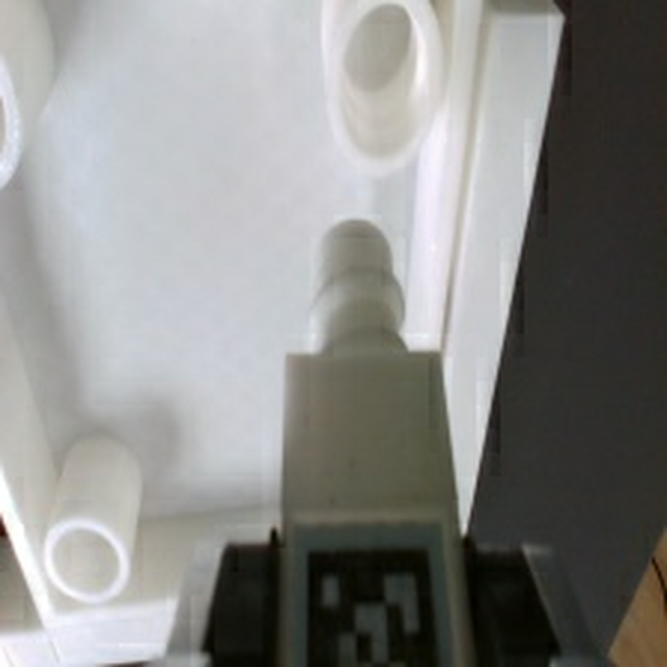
From where this photo was taken, how far away is the spot at pixel column 7, row 436? In meters, please.
0.177 m

Which is more close to camera, the spot at pixel column 546, row 230 or the spot at pixel column 108, row 34?
the spot at pixel column 108, row 34

If you measured straight from the spot at pixel column 108, row 34 to the spot at pixel column 96, row 629 with a ruler, what would you get? In meters, please.
0.147 m

What distance separates the spot at pixel column 388, row 66 from the camera? In meters, please.
0.156 m

What depth does the camera see the spot at pixel column 84, row 78 at? In meters, please.
0.148 m

Guess how far the spot at pixel column 28, row 513 is from the lens. In meters, please.
0.187 m

Please report the distance between the lens and the spot at pixel column 96, row 629. In meters, please.
0.210 m

